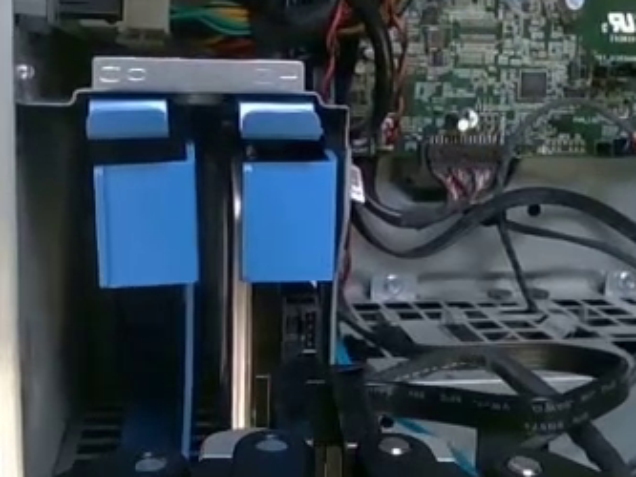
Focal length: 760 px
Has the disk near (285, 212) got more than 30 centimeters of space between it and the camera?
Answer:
No.
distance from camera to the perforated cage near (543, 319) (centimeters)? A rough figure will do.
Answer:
31 centimeters.
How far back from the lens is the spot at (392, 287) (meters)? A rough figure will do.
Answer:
0.33 meters.
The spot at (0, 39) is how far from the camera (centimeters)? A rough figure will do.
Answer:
14 centimeters.
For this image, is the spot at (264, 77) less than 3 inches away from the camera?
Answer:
No.
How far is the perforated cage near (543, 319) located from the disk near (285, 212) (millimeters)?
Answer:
180 millimeters.
